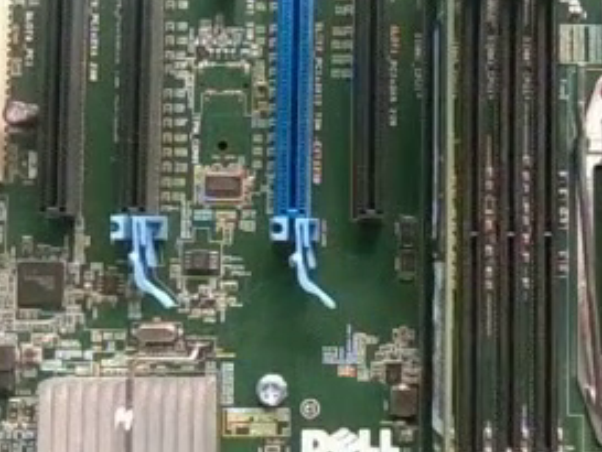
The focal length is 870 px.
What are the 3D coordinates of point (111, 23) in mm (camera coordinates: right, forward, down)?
(-52, 248, -56)

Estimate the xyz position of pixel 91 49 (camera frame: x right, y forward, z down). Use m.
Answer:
(-0.057, 0.249, -0.049)

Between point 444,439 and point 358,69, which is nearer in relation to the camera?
point 444,439

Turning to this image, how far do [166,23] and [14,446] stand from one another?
0.401ft

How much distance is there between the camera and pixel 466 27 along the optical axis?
0.239 m

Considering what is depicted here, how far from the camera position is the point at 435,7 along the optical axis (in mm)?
238

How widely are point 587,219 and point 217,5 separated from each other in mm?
119

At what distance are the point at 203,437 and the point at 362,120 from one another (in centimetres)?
9.5

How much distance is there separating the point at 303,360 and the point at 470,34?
4.02 inches

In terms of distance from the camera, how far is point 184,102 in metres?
0.247

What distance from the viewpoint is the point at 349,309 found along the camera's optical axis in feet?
0.794

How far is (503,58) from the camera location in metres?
0.238

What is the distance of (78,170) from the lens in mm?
245

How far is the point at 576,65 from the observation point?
240 mm

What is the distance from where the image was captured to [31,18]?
25.0 centimetres

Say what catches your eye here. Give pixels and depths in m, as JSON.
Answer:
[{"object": "ram", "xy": [442, 201], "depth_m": 0.226}]
